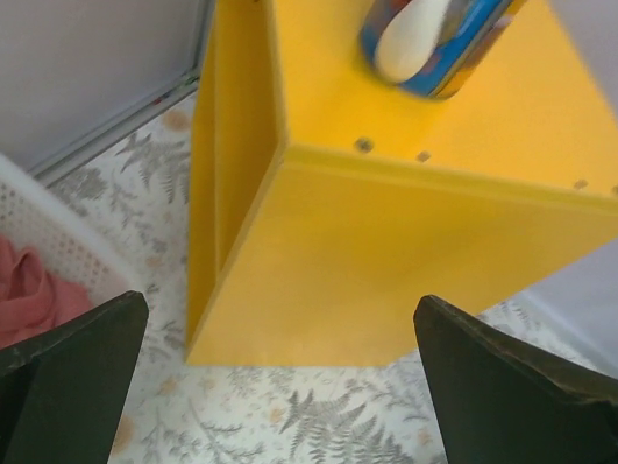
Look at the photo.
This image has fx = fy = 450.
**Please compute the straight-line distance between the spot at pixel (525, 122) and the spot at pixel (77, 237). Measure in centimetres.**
36.0 cm

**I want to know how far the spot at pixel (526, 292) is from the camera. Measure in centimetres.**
70.1 cm

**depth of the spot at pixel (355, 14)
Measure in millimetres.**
264 mm

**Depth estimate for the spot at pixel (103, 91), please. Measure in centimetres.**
59.3 cm

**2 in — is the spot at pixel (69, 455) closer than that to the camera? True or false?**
False

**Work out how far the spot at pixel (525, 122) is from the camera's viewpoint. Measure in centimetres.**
26.7 cm

